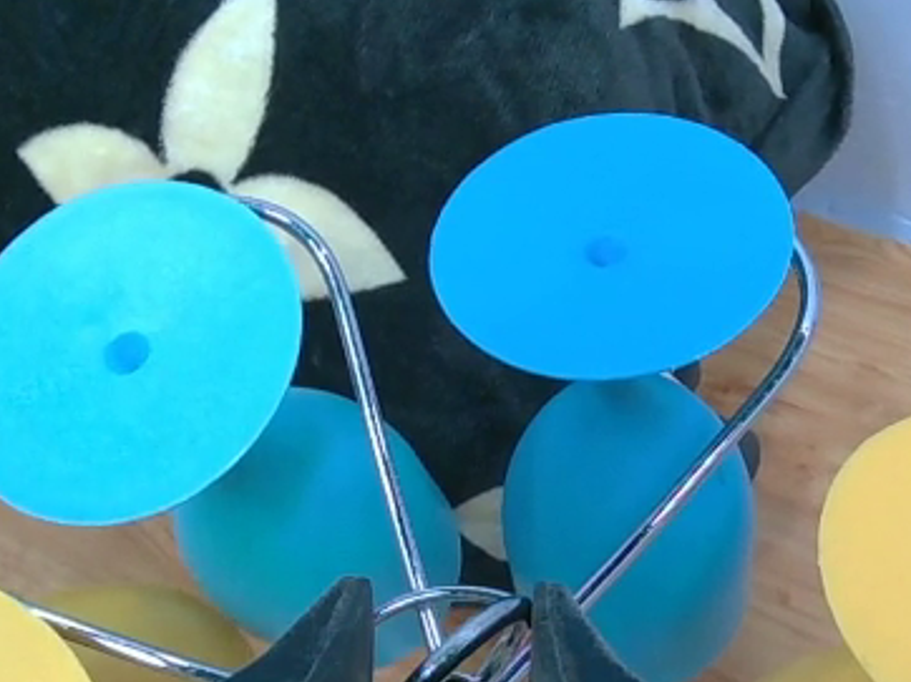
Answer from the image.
What lateral offset separates the disc at (615,245) from the gripper's fingertips?
Right by 3.2 cm
What's the distance from my viewpoint to the disc at (615,245)?
20.6 cm
